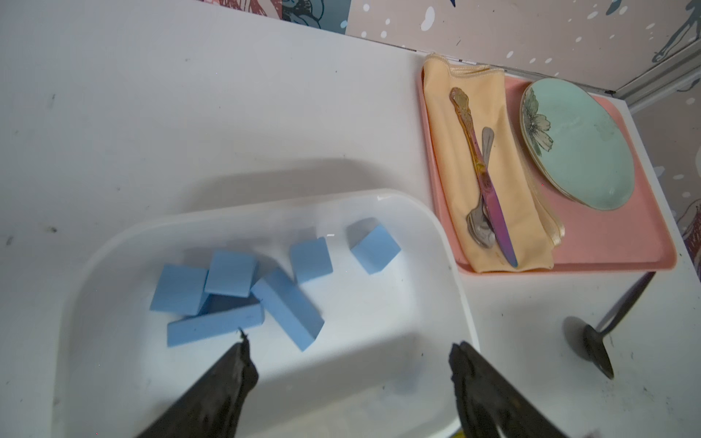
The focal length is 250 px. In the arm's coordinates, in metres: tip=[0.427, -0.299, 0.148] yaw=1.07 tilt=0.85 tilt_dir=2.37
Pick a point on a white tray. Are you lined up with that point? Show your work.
White tray: at (368, 384)
Going straight down, the gripper lands at: (311, 331)
Gap right in the image ≈ 0.056 m
Gap up in the image ≈ -0.042 m
Image right, in the arm's axes = (cos(yaw), sin(yaw)) = (cos(1.07), sin(1.07)) = (0.480, 0.877)
Image up, in the arm's axes = (-sin(yaw), cos(yaw)) = (-0.877, 0.480)
Move = gap right · image right + gap up · image up = 0.056 · (0.480, 0.877) + (-0.042) · (-0.877, 0.480) = (0.064, 0.029) m
Target = tip + move = (0.427, -0.299) + (0.064, 0.029) = (0.491, -0.270) m
Distance to move = √(0.064² + 0.029²) = 0.070 m
Lined up (within 0.02 m)? 0.070 ≥ 0.02, so no
